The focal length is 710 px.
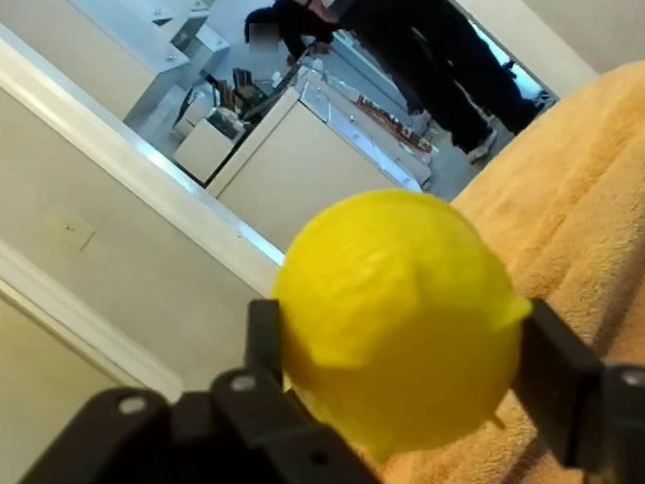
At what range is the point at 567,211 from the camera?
0.465m

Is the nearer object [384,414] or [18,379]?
[384,414]

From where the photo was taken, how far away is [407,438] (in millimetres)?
151

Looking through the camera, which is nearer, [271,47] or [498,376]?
[498,376]

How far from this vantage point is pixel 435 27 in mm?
2241

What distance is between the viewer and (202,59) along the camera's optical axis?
269.0 cm

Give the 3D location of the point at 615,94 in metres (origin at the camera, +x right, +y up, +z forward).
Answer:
(0.218, 0.110, 0.550)

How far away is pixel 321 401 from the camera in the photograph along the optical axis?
0.499ft

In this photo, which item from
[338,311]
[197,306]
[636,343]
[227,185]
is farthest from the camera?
[227,185]

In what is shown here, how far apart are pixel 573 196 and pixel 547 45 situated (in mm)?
1268

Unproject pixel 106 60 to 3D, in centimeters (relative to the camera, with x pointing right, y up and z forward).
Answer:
(-65.9, 55.2, 212.5)

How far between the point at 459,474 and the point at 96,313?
1841 mm

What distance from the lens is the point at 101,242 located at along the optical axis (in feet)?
6.433

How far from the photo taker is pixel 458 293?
0.148m

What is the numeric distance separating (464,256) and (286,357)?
44mm

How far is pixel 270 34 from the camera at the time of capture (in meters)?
2.752

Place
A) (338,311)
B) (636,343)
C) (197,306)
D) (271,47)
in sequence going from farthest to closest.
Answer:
1. (271,47)
2. (197,306)
3. (636,343)
4. (338,311)

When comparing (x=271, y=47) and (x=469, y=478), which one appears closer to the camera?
(x=469, y=478)

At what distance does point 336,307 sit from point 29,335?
2710 mm

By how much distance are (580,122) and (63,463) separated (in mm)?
559

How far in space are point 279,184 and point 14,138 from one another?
0.798 meters

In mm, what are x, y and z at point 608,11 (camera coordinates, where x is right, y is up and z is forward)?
(625, 508, 1617)

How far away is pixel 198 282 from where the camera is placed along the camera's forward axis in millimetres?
1961
